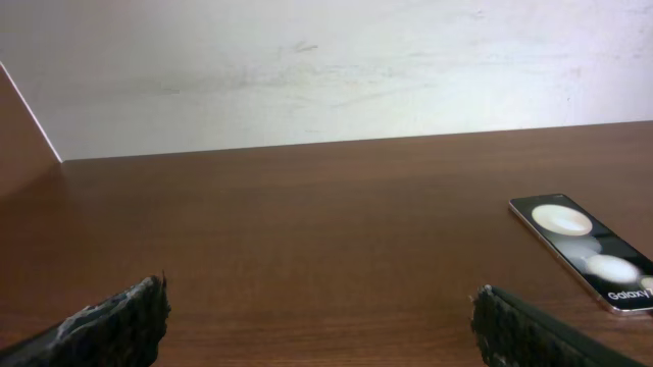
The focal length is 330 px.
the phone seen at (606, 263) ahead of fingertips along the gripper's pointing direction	0.175 meters.
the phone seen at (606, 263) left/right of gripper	Right.
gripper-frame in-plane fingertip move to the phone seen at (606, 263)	Right 0.264 meters, down 0.131 meters.
